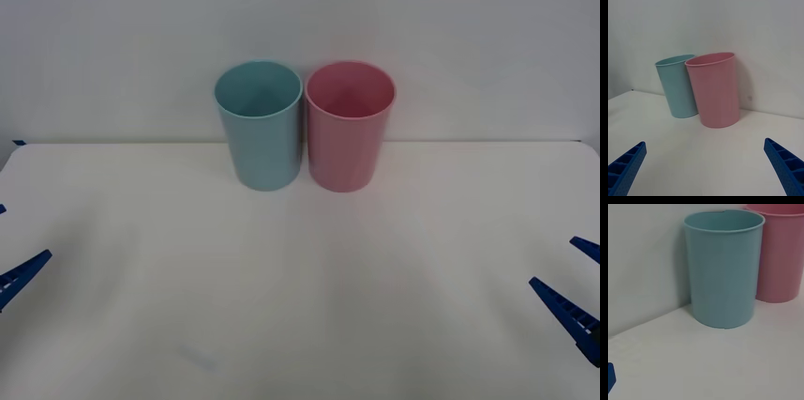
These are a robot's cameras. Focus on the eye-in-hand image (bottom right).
farther from camera: the light blue bin seen at (723, 268) or the pink bin seen at (784, 249)? -> The pink bin
Is the width of the light blue bin seen at (723, 268) above 85 millimetres? (yes/no) -> Yes
Could you tell me how far apart the light blue bin seen at (723, 268) and the pink bin seen at (784, 249) really are? -> ~169 millimetres
Sanity check: how long is the light blue bin seen at (723, 268) really? -> ~266 millimetres
